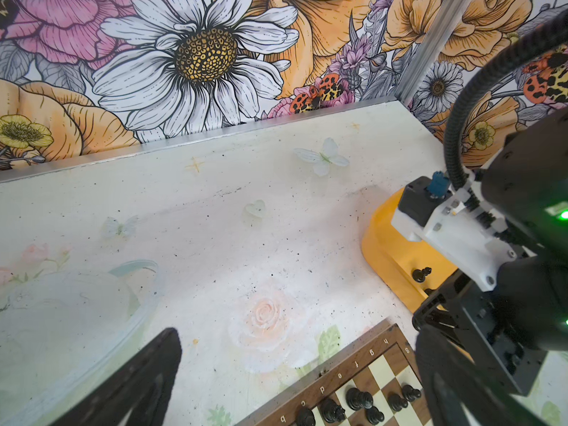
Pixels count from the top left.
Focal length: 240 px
For the board at column 374, row 367 to line up with the gripper, a person would need to move it in this view to the left.
Gripper direction (vertical, image) to get closer to the board at column 374, row 367: down.
Going from the black chessman at column 359, row 400 to the board at column 374, row 367 in camera left/right, up/down and forward/back terms: 3 cm to the right, 0 cm up and 4 cm forward.
